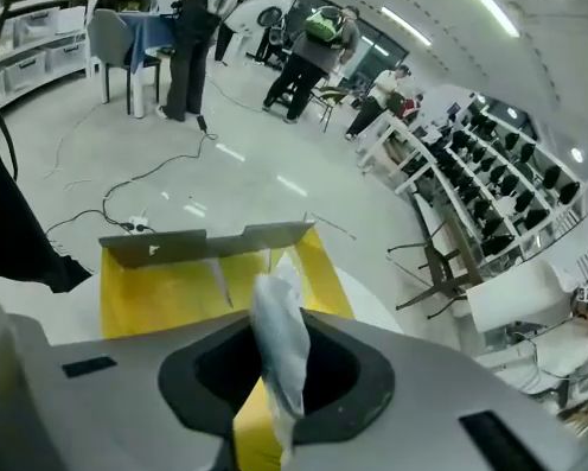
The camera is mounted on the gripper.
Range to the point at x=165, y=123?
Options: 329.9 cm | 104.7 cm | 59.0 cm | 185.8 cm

104.7 cm

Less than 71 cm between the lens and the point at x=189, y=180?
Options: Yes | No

No

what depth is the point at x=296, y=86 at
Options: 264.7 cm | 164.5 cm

164.5 cm

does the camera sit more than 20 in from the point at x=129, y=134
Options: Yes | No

Yes

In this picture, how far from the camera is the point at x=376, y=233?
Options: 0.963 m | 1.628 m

1.628 m

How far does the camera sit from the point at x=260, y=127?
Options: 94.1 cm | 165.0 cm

165.0 cm

